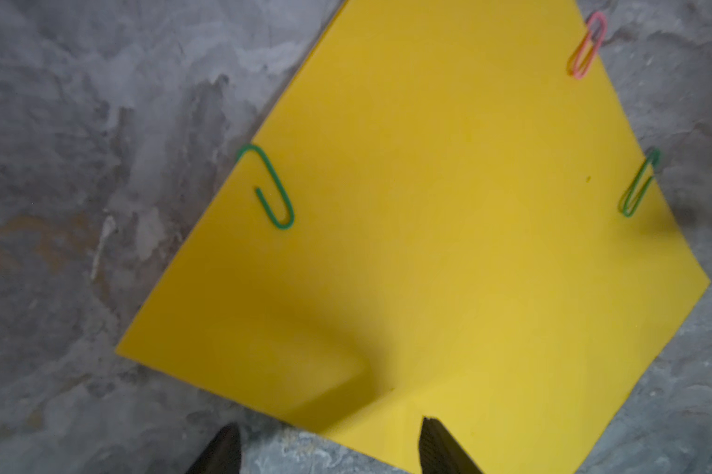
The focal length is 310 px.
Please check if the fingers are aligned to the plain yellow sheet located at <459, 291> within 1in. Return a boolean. False
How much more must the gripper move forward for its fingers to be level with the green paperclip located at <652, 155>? 6.5cm.
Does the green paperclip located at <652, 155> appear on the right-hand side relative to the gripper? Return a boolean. True
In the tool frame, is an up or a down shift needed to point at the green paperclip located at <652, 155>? Up.
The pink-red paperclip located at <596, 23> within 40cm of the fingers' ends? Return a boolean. True
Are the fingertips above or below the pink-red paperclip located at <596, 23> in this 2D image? Below.
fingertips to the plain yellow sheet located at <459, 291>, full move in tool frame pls Right: 4.4cm, then up: 2.8cm, then forward: 3.0cm.
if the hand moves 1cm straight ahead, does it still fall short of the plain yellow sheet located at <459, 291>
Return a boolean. True
